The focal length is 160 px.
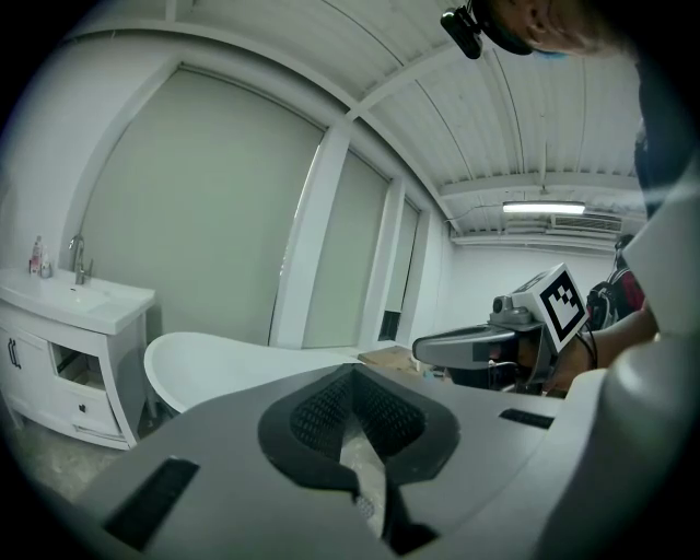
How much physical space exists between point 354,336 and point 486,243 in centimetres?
302.0

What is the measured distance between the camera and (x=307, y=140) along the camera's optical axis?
1202 mm

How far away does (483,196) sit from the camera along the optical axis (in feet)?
6.44

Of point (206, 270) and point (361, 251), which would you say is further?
point (361, 251)

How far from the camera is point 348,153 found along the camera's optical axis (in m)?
1.50

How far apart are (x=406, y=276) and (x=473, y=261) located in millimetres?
1809

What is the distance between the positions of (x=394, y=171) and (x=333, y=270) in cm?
146.4

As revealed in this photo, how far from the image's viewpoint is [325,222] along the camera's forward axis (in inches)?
49.57

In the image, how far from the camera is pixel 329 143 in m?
1.20

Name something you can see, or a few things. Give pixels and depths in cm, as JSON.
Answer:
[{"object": "bathtub", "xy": [218, 368], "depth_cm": 73.3}]

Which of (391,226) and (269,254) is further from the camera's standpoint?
(391,226)

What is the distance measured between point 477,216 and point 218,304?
12.723 ft

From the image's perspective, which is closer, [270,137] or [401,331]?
[270,137]

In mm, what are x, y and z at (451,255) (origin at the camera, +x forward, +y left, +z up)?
(3075, -2105, 517)

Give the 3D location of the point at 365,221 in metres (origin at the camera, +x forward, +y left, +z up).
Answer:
(1.734, -0.182, 0.643)

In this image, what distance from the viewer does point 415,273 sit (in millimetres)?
2371

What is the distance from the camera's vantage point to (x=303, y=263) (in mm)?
1181

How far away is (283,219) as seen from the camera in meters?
1.19
